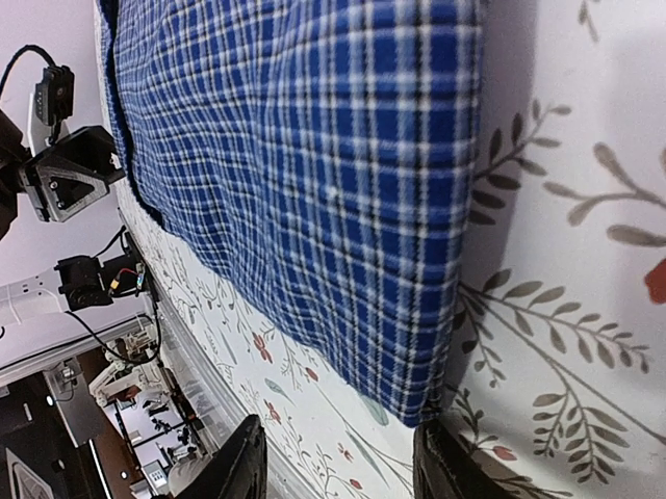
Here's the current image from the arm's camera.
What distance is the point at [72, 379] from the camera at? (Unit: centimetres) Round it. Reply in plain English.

The point at [72, 379] is at a depth of 87 centimeters.

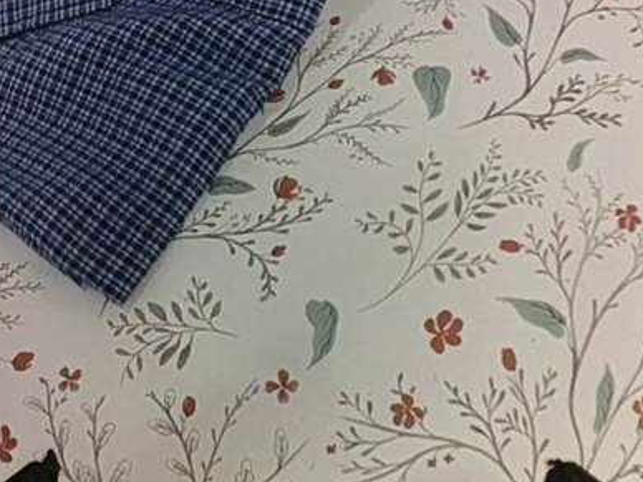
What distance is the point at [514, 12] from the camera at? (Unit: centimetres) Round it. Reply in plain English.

The point at [514, 12] is at a depth of 29 centimeters.

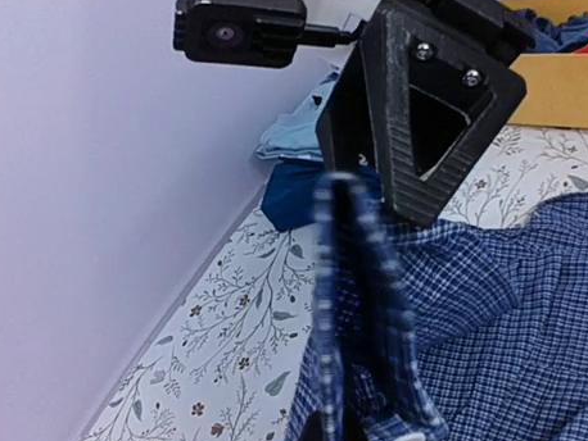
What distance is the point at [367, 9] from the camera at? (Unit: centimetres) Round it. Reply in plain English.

The point at [367, 9] is at a depth of 18 centimeters.

